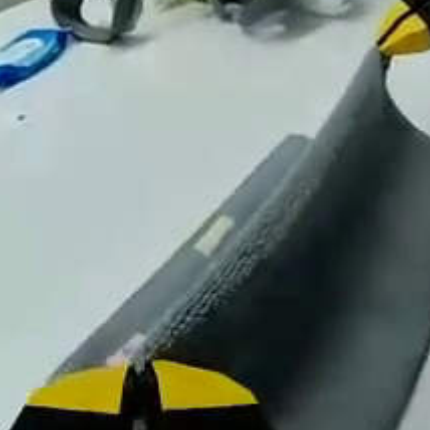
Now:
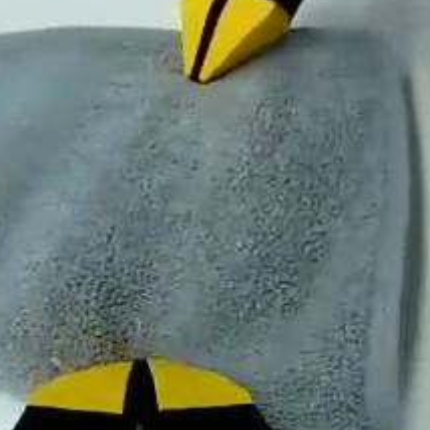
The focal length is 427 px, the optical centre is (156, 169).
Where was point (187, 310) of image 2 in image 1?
[418, 294]
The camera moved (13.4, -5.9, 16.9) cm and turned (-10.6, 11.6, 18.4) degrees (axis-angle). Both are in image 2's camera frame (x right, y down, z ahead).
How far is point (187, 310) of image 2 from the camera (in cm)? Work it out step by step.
Same point in image 1: (418, 294)
Lens distortion: too large to triangulate
Estimated depth ≈ 12.6 cm
